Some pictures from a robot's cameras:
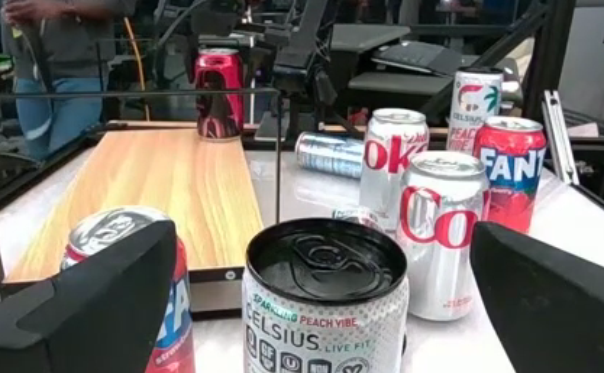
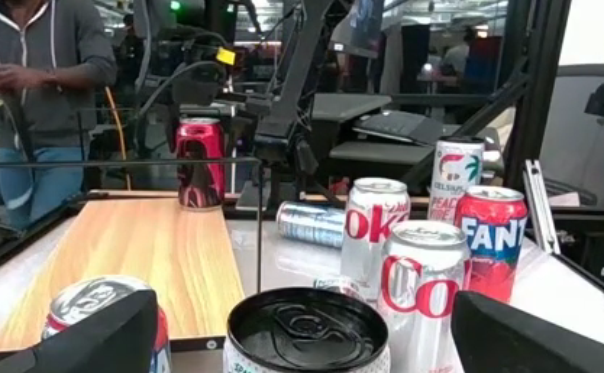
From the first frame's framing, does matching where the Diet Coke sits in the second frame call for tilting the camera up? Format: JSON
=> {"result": "yes"}
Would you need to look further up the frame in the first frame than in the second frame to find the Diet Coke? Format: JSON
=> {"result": "yes"}
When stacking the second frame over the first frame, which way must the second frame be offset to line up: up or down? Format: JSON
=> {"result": "up"}
